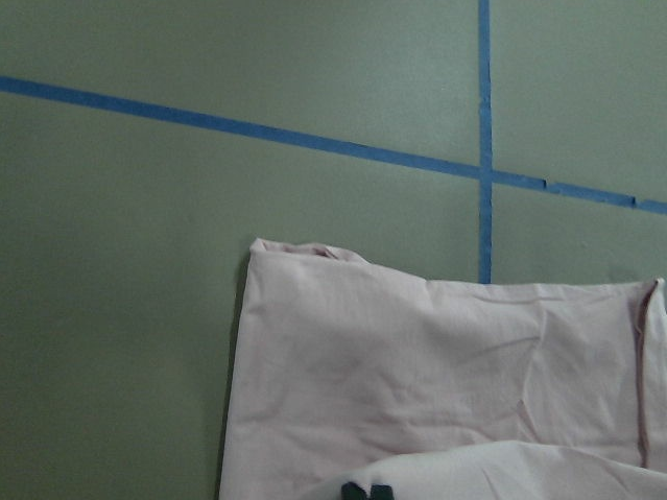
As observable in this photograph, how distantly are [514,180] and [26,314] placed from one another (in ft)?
1.072

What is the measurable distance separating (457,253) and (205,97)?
0.652ft

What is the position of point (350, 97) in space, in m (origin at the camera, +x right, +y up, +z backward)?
(0.012, 0.108, -0.344)

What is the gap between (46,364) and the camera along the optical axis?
264 mm

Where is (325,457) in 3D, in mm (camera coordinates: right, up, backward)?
(-5, -121, -281)

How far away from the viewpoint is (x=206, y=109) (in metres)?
0.320

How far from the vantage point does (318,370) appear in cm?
29.2

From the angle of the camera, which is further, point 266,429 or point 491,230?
point 491,230

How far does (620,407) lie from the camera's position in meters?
0.326

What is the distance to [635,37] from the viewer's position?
0.420 m

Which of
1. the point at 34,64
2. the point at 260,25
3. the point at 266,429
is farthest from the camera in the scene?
the point at 260,25

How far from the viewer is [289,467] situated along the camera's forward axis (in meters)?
0.276

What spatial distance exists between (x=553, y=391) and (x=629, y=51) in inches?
11.80

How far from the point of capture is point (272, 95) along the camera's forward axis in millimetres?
332

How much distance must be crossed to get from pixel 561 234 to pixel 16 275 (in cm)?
35.4

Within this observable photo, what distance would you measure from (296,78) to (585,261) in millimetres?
243

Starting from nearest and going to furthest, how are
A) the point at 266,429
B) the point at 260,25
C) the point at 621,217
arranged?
the point at 266,429 → the point at 260,25 → the point at 621,217

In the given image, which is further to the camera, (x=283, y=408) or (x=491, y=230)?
(x=491, y=230)

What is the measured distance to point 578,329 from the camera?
1.098 ft

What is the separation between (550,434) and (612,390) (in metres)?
0.056

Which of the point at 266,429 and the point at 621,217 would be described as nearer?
the point at 266,429

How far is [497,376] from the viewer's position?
316 millimetres

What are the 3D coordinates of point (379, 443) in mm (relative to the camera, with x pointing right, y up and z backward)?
(27, -116, -290)
